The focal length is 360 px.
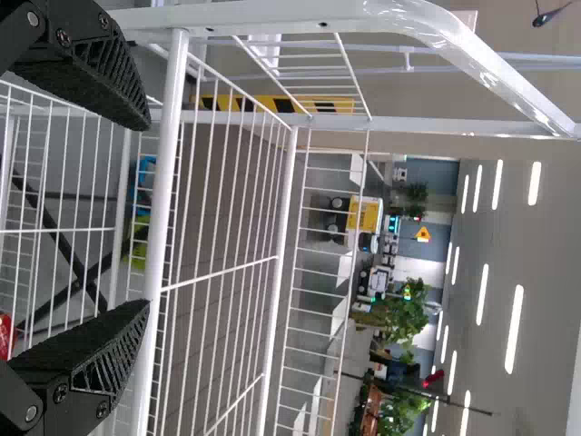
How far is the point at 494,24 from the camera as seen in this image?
51.06 inches

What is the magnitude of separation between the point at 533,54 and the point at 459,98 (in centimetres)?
29.5

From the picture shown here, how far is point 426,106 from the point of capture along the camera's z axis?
137.3cm

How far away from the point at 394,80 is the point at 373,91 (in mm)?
89

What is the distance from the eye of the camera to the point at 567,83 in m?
1.210

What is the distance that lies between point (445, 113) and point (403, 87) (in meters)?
0.192

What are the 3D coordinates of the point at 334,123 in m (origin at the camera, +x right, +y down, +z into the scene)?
(0.057, -0.116, 0.453)

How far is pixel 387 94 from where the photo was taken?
1.427 metres

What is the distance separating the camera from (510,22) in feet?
4.194

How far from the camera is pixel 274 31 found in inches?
8.78

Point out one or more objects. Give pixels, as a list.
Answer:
- top shelf [219,272]

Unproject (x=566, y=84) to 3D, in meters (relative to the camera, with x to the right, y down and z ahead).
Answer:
(0.951, -0.448, 1.212)

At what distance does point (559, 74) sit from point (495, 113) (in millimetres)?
229

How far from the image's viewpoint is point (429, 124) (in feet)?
1.371

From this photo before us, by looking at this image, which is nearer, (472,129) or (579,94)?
(472,129)

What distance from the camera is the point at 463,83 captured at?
132.6cm
